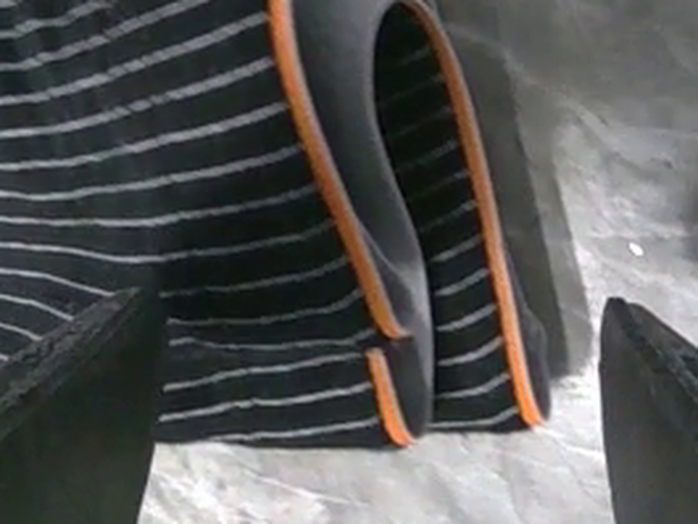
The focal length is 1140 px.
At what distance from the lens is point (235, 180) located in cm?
14.7

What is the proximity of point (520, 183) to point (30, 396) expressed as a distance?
0.279ft

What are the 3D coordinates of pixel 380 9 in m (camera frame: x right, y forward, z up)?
(0.004, 0.140, 0.031)

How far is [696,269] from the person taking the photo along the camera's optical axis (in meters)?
0.159

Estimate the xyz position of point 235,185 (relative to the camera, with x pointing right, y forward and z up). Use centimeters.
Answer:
(-1.4, 14.7, 1.0)

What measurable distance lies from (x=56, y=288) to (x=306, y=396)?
0.160 ft

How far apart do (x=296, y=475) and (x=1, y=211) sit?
0.240 ft

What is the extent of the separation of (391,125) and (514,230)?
0.092 feet

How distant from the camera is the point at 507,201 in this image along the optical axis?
169mm

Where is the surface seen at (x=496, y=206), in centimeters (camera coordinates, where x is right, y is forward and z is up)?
(2.2, 17.0, 0.8)

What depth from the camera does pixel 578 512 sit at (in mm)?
187

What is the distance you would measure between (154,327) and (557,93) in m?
0.064

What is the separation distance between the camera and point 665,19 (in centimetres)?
14.6

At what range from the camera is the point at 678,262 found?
0.523 feet

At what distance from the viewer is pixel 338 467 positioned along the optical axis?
8.27 inches

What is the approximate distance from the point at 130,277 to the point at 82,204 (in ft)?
0.043

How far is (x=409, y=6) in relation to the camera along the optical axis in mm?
146

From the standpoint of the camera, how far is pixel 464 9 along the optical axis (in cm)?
15.9
